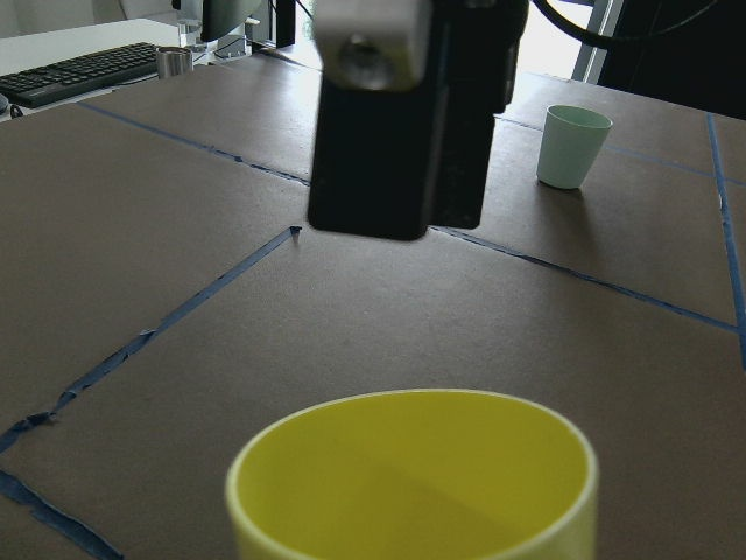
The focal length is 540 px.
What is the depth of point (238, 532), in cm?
10.5
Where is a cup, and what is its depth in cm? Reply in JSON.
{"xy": [415, 473], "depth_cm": 14.6}
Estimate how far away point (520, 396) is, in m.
0.369
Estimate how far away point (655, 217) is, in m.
0.635
